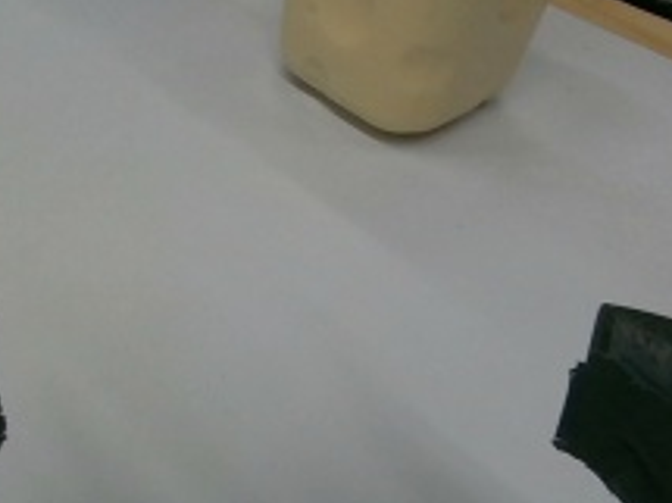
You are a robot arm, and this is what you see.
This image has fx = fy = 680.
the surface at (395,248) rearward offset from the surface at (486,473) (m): 0.057
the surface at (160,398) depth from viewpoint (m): 0.180
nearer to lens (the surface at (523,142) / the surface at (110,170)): surface at (110,170)
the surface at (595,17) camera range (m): 0.450
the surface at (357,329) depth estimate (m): 0.213
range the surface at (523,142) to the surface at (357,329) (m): 0.135
